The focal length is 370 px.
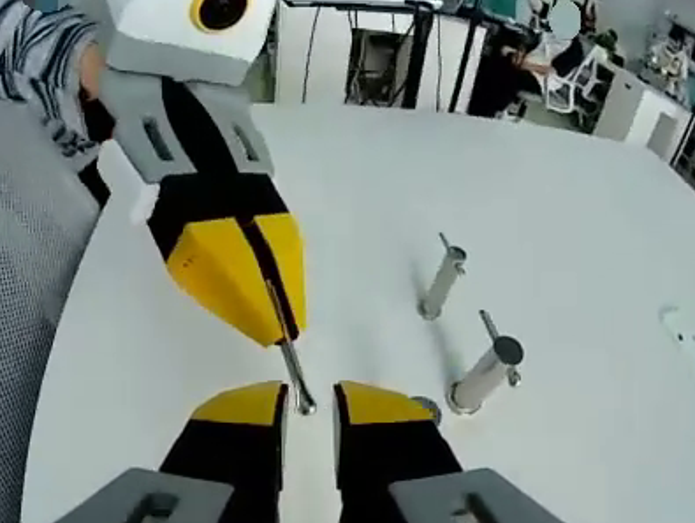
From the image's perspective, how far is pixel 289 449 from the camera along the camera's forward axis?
0.631 feet

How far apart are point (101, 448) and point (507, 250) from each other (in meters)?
0.37

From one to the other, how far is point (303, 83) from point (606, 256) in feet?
6.41

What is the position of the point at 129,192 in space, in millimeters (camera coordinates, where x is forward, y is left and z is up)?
(115, 77, 23)

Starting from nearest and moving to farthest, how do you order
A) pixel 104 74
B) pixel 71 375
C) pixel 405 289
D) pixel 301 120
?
pixel 104 74 < pixel 71 375 < pixel 405 289 < pixel 301 120

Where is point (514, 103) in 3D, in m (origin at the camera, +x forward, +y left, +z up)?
(2.094, -1.122, 0.975)

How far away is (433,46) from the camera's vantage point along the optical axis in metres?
1.74

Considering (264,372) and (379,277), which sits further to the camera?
(379,277)

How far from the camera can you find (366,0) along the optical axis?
0.47 metres

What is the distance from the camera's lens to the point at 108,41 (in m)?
0.11

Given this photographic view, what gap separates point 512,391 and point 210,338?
21.3 centimetres

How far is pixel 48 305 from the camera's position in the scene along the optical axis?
0.23 metres

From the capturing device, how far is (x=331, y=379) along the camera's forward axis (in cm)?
23.0

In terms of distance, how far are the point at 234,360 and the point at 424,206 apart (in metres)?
0.24

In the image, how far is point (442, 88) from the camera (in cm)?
191.1

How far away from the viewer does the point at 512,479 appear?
0.19 m

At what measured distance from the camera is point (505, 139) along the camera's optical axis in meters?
0.54

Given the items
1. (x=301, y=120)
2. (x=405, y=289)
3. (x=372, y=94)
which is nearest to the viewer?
(x=405, y=289)

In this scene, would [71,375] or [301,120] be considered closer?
[71,375]

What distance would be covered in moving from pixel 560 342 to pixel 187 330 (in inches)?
11.43

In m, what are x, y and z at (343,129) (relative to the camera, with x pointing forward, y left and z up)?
(0.473, 0.002, 0.174)

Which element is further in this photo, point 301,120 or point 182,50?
point 301,120

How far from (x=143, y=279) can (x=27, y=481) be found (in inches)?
7.11
